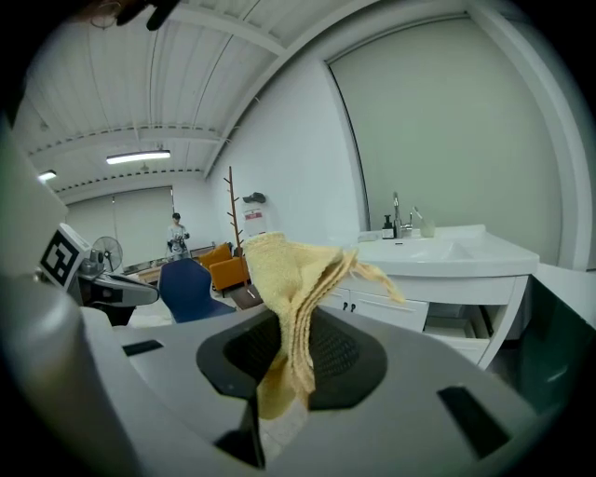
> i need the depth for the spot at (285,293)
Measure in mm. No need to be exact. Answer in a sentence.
The camera is 89 mm from the spot at (285,293).
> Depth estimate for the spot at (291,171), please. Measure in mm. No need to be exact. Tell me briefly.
1331 mm or so.
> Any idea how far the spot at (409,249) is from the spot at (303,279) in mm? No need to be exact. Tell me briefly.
Looks like 607 mm.
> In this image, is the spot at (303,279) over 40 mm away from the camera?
Yes
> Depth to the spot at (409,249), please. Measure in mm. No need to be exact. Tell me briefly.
Estimated at 492 mm.
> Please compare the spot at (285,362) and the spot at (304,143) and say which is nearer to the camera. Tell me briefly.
The spot at (285,362), it seems.
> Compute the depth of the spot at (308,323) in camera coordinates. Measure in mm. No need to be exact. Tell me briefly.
90 mm or so.
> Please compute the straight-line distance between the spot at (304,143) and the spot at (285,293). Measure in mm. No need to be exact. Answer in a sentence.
The distance is about 1392 mm.
